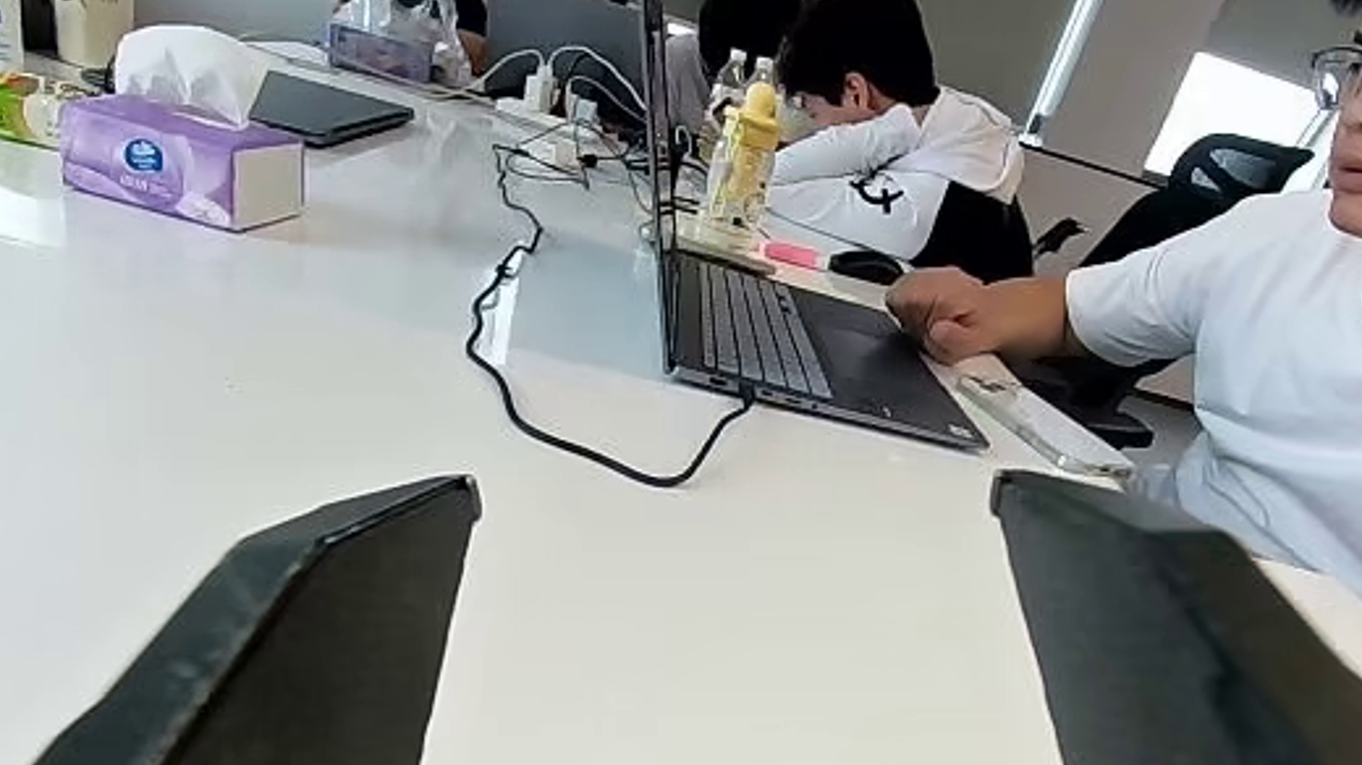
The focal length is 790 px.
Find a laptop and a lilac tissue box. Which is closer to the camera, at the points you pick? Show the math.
Laptop: at (828, 357), depth ≈ 69.1 cm
Lilac tissue box: at (168, 161), depth ≈ 56.3 cm
Comparison: 56.3 < 69.1
Answer: lilac tissue box
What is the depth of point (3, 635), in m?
0.237
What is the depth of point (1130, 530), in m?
0.075
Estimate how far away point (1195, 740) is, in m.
0.063
